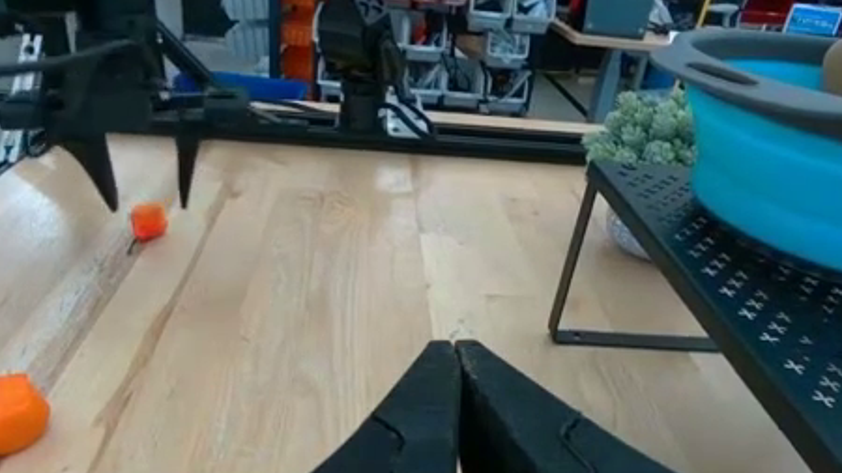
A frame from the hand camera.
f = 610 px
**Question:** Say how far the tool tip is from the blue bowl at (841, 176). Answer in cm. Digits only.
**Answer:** 20.6

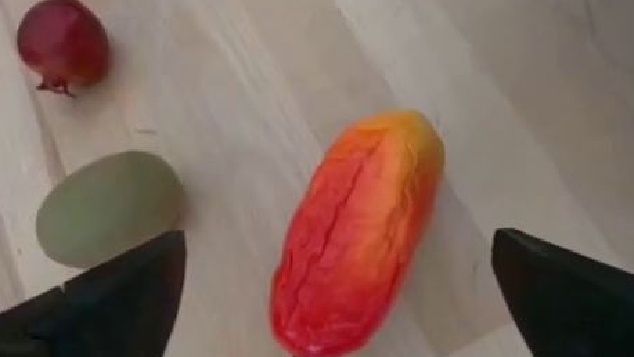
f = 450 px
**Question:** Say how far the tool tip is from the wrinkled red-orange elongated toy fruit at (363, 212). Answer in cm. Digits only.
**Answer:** 6.6

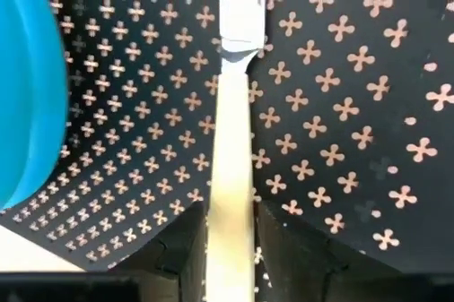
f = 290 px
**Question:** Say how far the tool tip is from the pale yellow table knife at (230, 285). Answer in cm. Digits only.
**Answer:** 2.9

